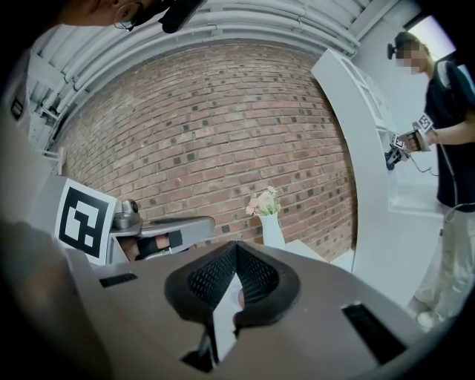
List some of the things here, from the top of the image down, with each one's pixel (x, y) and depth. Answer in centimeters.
pink and white flower: [267, 203], 40.5 cm
white flower vase: [273, 237], 41.9 cm

